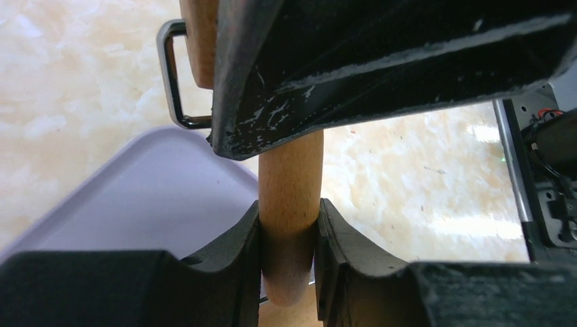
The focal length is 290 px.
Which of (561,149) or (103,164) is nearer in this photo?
(103,164)

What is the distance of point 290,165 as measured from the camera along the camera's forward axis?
104 millimetres

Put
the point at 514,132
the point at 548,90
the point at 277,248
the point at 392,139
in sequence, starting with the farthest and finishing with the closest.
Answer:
1. the point at 548,90
2. the point at 514,132
3. the point at 392,139
4. the point at 277,248

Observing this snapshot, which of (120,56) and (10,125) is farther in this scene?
(120,56)

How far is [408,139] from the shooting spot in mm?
283

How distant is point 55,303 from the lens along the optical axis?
3.0cm

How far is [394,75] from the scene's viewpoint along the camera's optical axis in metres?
0.065

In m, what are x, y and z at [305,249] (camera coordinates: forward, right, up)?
(0.119, 0.005, -0.035)

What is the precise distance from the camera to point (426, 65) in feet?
0.201

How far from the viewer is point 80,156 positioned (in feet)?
0.667

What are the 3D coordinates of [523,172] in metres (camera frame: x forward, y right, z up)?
(0.301, 0.239, -0.009)

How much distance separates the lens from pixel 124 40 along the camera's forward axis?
24.2 centimetres

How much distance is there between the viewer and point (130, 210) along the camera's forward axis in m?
0.198

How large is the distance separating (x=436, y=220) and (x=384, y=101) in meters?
0.228

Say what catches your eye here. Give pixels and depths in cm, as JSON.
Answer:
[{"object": "rolling pin", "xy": [290, 170], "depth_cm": 10.4}]

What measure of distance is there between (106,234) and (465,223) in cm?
29.0

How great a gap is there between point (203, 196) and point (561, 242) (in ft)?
1.081
